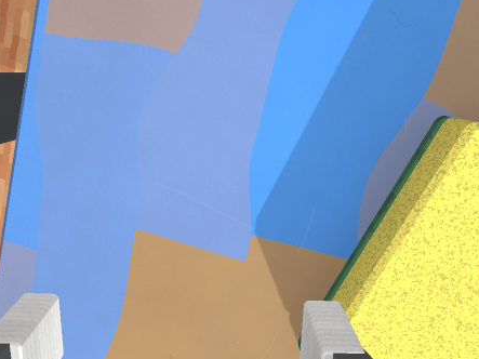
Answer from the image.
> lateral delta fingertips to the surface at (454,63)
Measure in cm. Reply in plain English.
The lateral shift required before the jaws line up with the surface at (454,63) is 8.7 cm right.
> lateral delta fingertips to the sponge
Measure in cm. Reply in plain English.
The lateral shift required before the jaws line up with the sponge is 8.1 cm right.
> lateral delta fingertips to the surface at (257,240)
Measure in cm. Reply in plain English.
The lateral shift required before the jaws line up with the surface at (257,240) is 2.4 cm right.
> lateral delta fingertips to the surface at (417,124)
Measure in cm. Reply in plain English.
The lateral shift required before the jaws line up with the surface at (417,124) is 7.8 cm right.
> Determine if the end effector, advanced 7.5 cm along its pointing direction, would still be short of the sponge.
No.
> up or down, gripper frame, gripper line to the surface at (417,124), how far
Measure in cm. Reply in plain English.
The gripper's vertical error to the surface at (417,124), expressed in its own frame, is 4.5 cm up.
